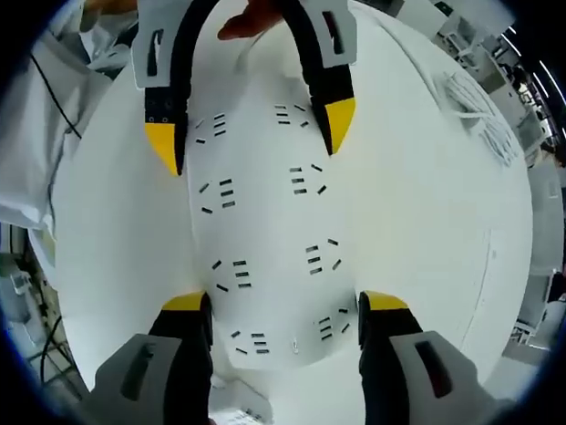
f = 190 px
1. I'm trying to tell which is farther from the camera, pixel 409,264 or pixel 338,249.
pixel 409,264
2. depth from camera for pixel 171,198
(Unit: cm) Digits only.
12.6
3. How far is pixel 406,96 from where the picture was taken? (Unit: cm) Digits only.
16.0
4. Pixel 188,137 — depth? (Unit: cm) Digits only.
11.4
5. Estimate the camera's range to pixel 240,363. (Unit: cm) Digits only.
9.6
